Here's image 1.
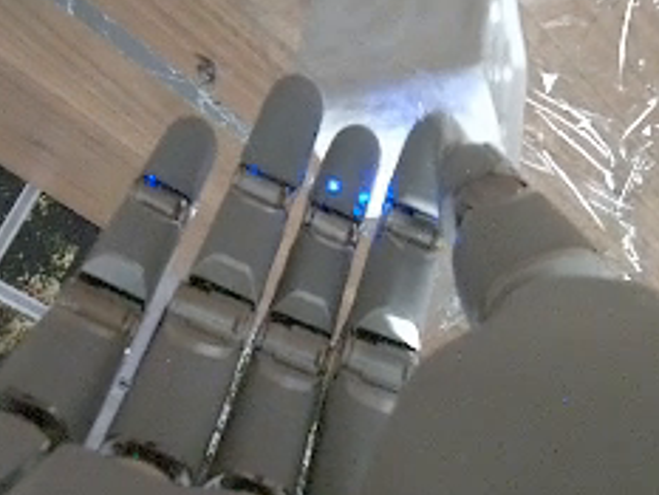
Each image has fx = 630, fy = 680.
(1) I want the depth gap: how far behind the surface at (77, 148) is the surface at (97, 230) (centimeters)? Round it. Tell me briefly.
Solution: Something like 11 cm.
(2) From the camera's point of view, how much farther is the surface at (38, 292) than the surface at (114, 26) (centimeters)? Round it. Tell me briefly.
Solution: Around 21 cm deeper.
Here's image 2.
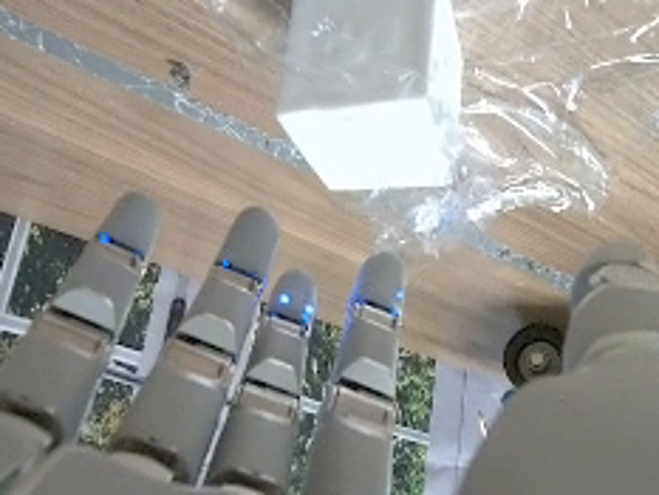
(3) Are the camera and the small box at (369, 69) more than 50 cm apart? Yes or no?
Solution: No.
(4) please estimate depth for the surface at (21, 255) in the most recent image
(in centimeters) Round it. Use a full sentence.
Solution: The camera is 52 cm from the surface at (21, 255) in the most recent image.
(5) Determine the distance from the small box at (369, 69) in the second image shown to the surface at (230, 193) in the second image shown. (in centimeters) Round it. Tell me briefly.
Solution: Roughly 22 cm.
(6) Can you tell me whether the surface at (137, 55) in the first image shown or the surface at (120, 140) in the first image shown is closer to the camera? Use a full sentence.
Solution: The surface at (137, 55) in the first image shown is closest.
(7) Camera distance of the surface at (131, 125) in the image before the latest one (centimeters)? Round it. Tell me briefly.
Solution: It's about 37 cm away.
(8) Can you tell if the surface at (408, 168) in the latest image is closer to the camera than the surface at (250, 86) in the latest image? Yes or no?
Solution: Yes.
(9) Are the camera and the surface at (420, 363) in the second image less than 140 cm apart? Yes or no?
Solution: Yes.
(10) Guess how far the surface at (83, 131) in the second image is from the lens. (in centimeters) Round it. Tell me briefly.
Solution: That's 38 cm.
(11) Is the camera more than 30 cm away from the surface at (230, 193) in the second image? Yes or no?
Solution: Yes.
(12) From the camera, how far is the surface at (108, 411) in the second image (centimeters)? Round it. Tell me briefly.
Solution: 52 cm or so.
